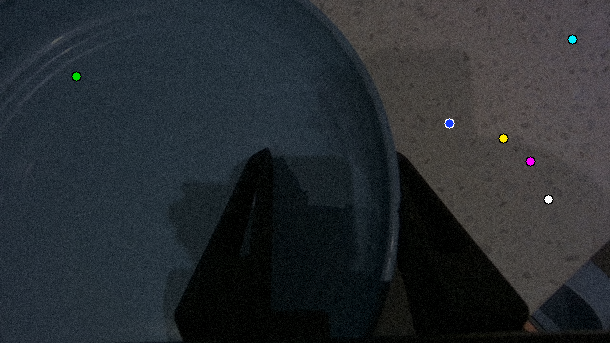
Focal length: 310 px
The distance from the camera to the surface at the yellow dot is 120mm.
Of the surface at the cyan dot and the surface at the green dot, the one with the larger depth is the surface at the green dot.
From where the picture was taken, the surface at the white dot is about 115mm away.
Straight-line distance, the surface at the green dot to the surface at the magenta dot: 207mm.
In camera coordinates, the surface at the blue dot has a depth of 123mm.
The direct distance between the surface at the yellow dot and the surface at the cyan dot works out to 49mm.
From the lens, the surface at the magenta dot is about 118mm away.
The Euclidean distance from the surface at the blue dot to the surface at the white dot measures 46mm.
